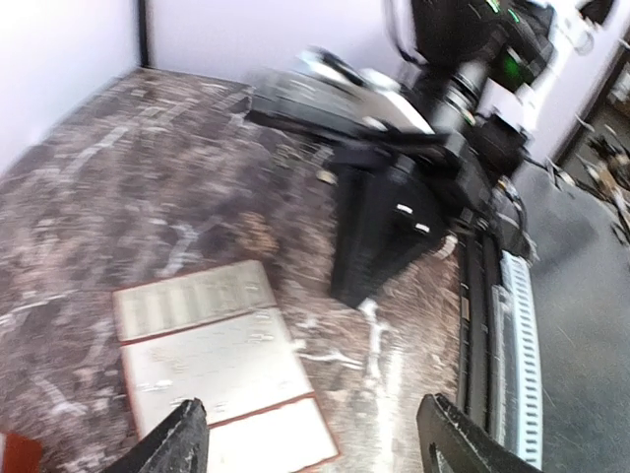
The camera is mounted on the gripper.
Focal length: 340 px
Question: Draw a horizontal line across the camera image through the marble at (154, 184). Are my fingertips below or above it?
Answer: below

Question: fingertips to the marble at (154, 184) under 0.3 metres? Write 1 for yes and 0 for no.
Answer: 0

